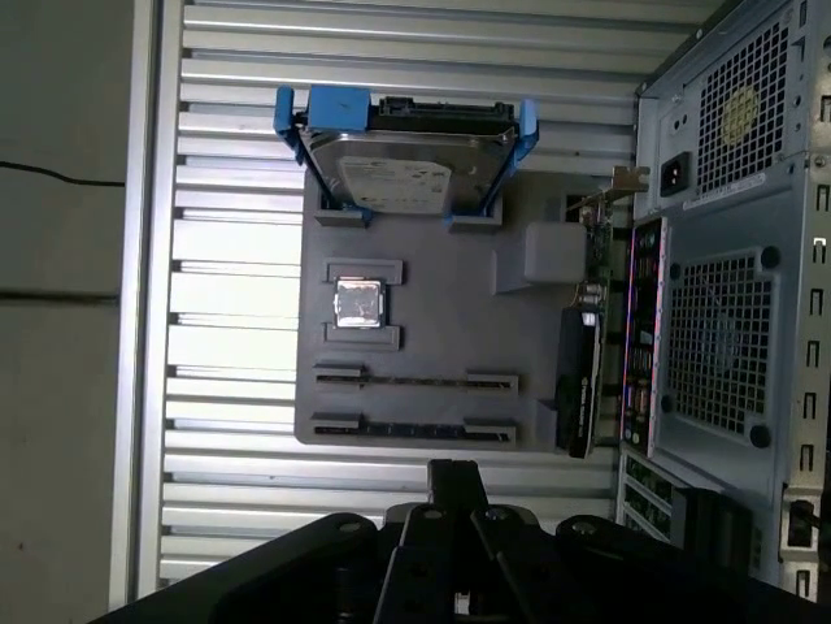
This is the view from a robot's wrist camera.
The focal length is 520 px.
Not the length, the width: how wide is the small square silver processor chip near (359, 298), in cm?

Around 3.5 centimeters

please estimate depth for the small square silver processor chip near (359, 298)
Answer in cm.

Around 36.3 centimeters

